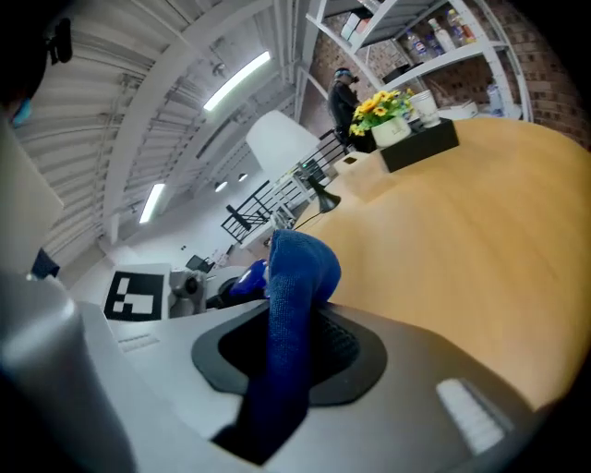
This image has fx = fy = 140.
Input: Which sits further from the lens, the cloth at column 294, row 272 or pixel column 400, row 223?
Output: That would be pixel column 400, row 223.
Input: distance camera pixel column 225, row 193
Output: That's 179.5 in.
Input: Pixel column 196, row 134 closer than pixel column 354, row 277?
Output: no
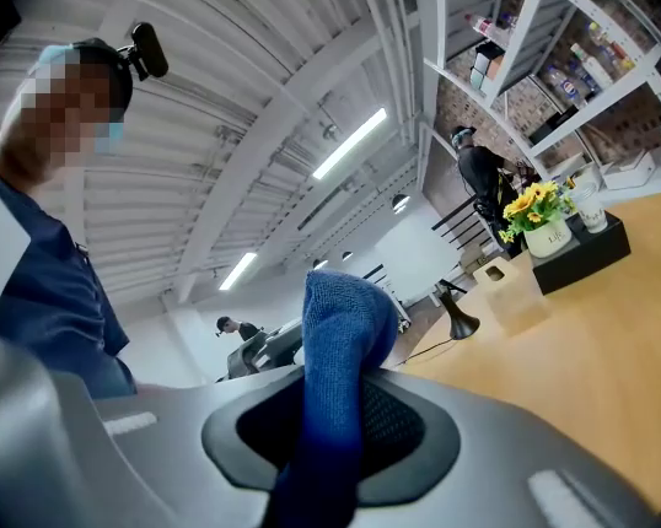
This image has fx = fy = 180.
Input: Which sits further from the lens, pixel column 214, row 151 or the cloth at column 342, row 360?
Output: That would be pixel column 214, row 151.
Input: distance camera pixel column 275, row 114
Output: That's 60.3 in.
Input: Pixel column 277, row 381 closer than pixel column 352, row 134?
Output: yes
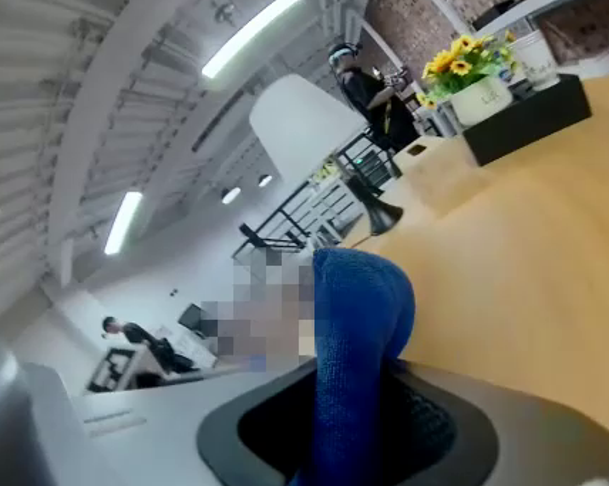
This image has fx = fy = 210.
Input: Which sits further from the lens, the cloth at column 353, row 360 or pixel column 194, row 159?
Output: That would be pixel column 194, row 159.
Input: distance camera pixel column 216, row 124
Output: That's 136.9 in.
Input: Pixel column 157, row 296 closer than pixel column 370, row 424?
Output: no
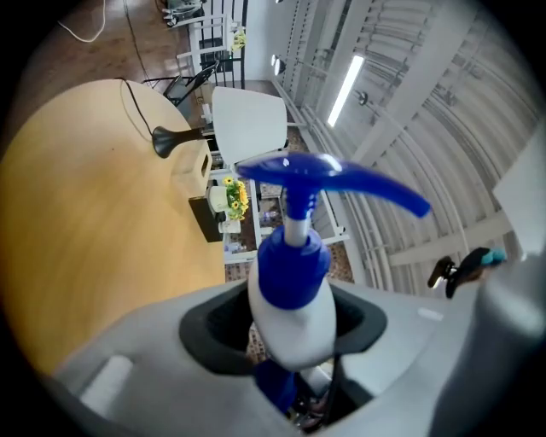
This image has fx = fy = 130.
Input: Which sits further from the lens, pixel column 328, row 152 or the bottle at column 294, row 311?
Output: That would be pixel column 328, row 152.
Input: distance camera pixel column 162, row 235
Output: That's 11.4 in.
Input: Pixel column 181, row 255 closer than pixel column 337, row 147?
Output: yes
